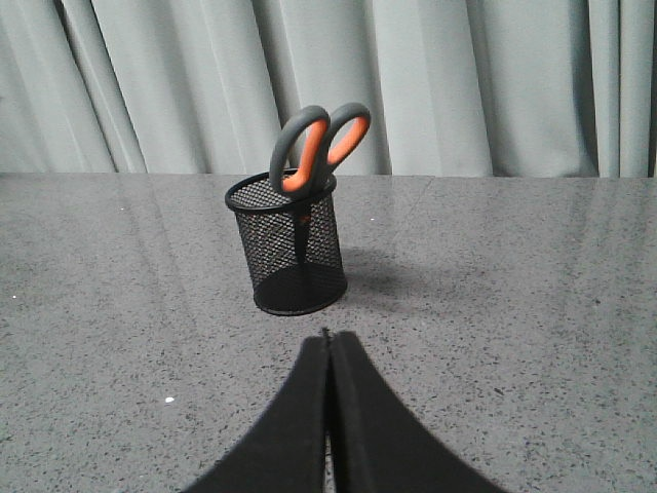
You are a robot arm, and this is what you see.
Query: Find the distance between the spot at pixel (31, 108) and the camera. In cm, please. Number only.
Result: 90.6
Query: is the spot at pixel (358, 458) nearer to camera compared to the spot at pixel (304, 120)
Result: yes
Query: Looking at this photo, what's the depth of the spot at pixel (398, 333)? In cm, please. Number only.
Result: 36.7
Query: Estimate depth: the spot at pixel (455, 460). In cm, please. Number only.
Result: 6.6
Query: Estimate how far the spot at pixel (304, 120) lies from the spot at pixel (358, 458) in the physical scene. In cm, please. Number only.
Result: 26.3
Query: What depth does the camera see the spot at pixel (258, 247) at? In cm, please. Number only.
Result: 38.3
